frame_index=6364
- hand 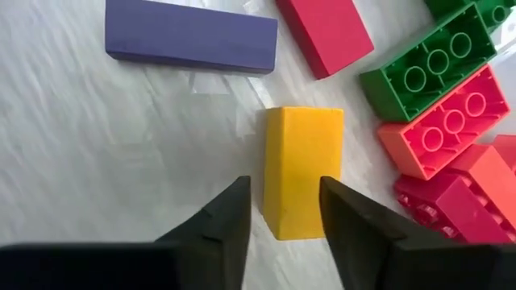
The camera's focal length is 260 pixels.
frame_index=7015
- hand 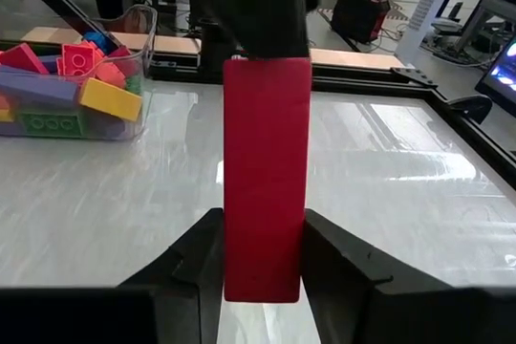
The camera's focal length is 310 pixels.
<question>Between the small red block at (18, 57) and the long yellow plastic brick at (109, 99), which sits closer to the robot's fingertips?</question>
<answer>the long yellow plastic brick</answer>
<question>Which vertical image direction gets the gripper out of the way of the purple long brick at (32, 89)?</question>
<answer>down</answer>
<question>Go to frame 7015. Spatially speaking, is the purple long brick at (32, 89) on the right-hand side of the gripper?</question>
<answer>no</answer>
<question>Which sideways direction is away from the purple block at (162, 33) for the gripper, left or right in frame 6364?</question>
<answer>right</answer>
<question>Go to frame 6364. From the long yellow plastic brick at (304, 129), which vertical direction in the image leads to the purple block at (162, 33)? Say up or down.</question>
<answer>up</answer>
